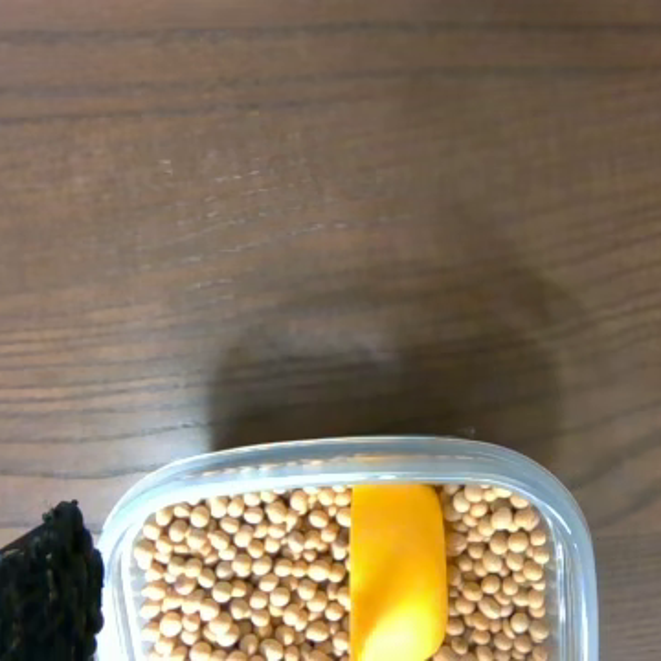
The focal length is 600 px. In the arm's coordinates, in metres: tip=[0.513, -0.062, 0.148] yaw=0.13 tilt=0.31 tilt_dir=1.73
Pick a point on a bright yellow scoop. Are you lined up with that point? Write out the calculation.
Bright yellow scoop: pixel (399, 533)
Where the gripper would land: (377, 368)
Gap right in the picture ≈ 0.008 m
Gap up in the picture ≈ -0.040 m
Picture right, in the arm's axes = (cos(yaw), sin(yaw)) = (cos(0.13), sin(0.13)) = (0.992, 0.130)
Picture up, in the arm's axes = (-sin(yaw), cos(yaw)) = (-0.130, 0.992)
Move = gap right × picture right + gap up × picture up = 0.008 × (0.992, 0.130) + (-0.040) × (-0.130, 0.992) = (0.013, -0.039) m
Target = tip + move = (0.513, -0.062) + (0.013, -0.039) = (0.526, -0.101) m
Distance to move = √(0.013² + (-0.039)²) = 0.041 m
Lined up (within 0.02 m)? 0.041 ≥ 0.02, so no
